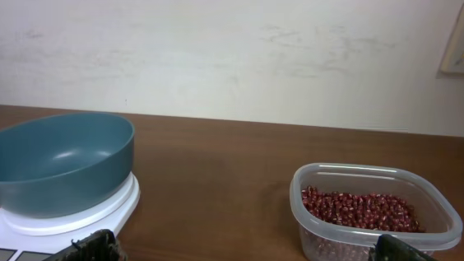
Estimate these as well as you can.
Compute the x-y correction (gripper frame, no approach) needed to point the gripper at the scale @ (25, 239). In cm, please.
23.9 centimetres left; 13.6 centimetres down
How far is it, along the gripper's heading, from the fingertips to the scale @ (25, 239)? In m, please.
0.143 metres
